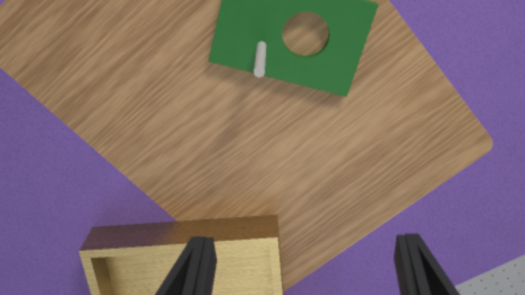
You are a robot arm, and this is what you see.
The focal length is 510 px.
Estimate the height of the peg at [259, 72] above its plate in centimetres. 7 centimetres
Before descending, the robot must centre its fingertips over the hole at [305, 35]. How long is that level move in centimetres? 2 centimetres
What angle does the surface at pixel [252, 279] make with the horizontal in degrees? 0°
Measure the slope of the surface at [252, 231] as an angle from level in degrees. 90°
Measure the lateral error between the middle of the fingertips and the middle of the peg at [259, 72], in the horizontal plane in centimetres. 3 centimetres
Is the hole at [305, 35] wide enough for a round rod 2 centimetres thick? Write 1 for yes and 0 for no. 1
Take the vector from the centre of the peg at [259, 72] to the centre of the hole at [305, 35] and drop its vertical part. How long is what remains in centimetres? 4 centimetres
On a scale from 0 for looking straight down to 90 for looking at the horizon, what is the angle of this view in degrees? 27°
